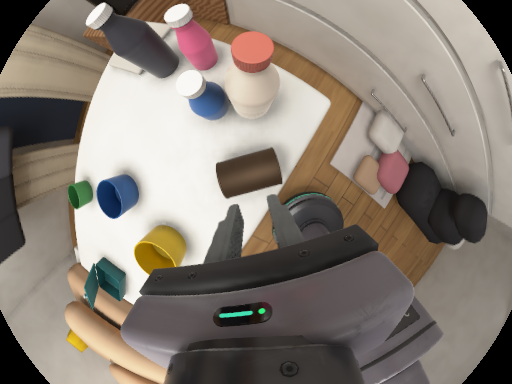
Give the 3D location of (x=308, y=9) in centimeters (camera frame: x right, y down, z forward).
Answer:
(23.1, -80.3, 40.5)

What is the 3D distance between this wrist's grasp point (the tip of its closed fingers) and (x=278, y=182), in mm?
106

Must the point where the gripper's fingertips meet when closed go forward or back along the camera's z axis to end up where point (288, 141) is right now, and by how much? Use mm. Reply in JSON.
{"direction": "forward", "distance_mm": 127}

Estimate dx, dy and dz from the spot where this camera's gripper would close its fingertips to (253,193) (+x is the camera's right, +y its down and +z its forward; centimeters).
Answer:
(-0.4, -1.6, 15.5)

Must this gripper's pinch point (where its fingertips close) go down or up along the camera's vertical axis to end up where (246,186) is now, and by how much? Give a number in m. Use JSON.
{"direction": "up", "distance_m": 0.028}

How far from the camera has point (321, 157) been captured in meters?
1.035

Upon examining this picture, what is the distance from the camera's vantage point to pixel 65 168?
2.454 feet

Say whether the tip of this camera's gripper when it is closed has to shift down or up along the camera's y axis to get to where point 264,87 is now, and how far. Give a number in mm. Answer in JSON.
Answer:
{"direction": "up", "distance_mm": 128}

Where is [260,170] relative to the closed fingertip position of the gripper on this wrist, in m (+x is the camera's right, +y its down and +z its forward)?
(0.008, -0.052, 0.076)

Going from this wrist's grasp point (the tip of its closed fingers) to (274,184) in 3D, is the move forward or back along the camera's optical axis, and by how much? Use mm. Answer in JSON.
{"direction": "forward", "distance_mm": 96}

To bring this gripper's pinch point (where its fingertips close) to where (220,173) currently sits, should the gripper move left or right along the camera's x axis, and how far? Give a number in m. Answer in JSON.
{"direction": "left", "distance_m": 0.055}

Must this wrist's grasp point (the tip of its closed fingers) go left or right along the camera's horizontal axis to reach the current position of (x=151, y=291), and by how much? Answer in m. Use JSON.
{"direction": "left", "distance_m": 0.047}

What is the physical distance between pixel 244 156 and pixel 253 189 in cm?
5.7

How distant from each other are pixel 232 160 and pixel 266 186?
7.1 centimetres

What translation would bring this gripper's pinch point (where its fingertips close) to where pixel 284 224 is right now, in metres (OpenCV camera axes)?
(0.020, 0.003, -0.073)

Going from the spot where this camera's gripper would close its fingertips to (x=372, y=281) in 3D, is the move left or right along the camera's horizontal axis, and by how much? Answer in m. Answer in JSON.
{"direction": "right", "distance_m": 0.037}

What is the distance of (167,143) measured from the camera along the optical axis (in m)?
0.304

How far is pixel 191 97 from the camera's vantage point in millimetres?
168

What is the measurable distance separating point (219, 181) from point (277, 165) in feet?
0.309

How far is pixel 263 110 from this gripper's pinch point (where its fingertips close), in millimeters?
147
